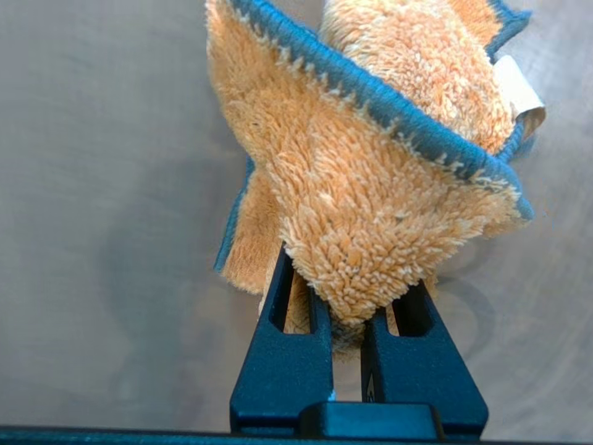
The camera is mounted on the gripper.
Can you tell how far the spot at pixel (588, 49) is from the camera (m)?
The distance between the lens and the spot at pixel (588, 49) is 0.124 meters.
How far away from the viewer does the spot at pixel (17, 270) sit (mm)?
The range from the camera to the spot at pixel (17, 270) is 229 millimeters.
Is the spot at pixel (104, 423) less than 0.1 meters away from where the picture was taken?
No.
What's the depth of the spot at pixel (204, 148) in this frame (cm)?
From where the picture was taken, the spot at pixel (204, 148) is about 17.0 centimeters away.
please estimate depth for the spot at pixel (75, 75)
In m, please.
The camera is separated from the spot at pixel (75, 75) by 0.167 meters.
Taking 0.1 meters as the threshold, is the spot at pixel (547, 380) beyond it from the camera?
Yes.
